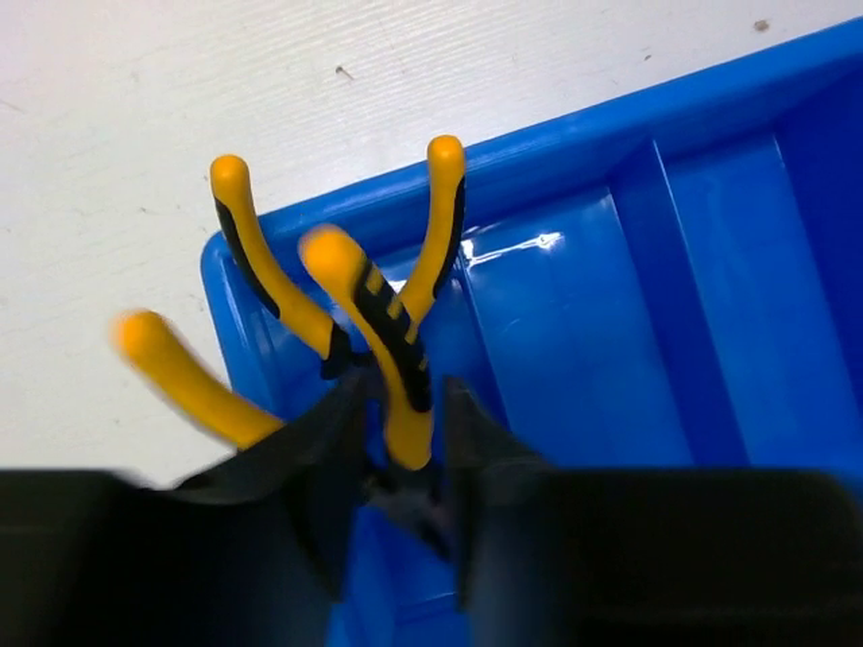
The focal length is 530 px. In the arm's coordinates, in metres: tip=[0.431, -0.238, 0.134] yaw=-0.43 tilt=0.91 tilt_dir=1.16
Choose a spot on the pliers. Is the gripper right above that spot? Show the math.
Pliers: at (384, 324)
Where the gripper would land: (402, 388)
Offset right in the image ≈ -0.003 m
Offset up in the image ≈ 0.018 m
Image right, in the arm's axes = (cos(yaw), sin(yaw)) = (cos(-0.43), sin(-0.43)) = (0.909, -0.417)
Image up, in the arm's axes = (-sin(yaw), cos(yaw)) = (0.417, 0.909)
Move = offset right × image right + offset up × image up = -0.003 × (0.909, -0.417) + 0.018 × (0.417, 0.909) = (0.005, 0.018) m
Goal = tip + move = (0.431, -0.238) + (0.005, 0.018) = (0.436, -0.220) m
Distance to move = √(0.005² + 0.018²) = 0.019 m
Lined up (within 0.02 m)? 0.019 < 0.02, so yes
